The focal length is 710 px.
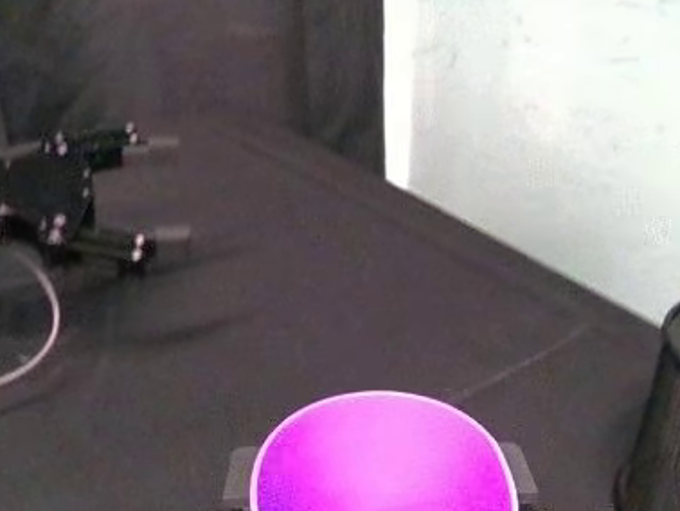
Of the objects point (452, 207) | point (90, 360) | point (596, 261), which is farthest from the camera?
point (452, 207)

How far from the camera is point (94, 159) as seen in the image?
0.417 metres

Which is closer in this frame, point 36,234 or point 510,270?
point 36,234

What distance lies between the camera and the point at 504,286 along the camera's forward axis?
51.0 cm

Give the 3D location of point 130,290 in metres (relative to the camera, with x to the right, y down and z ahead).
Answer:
(-0.151, 0.025, 0.509)

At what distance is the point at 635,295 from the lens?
810 mm

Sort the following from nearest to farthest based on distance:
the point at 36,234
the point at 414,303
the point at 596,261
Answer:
the point at 36,234, the point at 414,303, the point at 596,261

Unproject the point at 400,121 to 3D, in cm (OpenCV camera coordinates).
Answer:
(9.2, -20.6, 109.0)

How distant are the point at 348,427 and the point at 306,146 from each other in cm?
61.9

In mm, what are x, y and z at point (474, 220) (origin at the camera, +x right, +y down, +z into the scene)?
(192, -51, 1023)

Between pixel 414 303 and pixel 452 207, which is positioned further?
pixel 452 207

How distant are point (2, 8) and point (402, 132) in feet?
1.925

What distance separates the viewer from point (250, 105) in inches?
36.14

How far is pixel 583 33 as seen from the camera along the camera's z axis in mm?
768

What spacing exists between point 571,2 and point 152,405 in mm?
628

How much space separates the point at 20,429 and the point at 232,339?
13.6 cm

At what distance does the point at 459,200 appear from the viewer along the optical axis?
1040mm

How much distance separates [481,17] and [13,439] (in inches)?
29.23

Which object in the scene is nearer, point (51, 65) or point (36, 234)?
point (36, 234)

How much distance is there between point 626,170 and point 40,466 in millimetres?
650

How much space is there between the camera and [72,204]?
374 mm

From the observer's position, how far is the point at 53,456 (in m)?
0.367

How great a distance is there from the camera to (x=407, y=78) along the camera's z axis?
1.053 metres
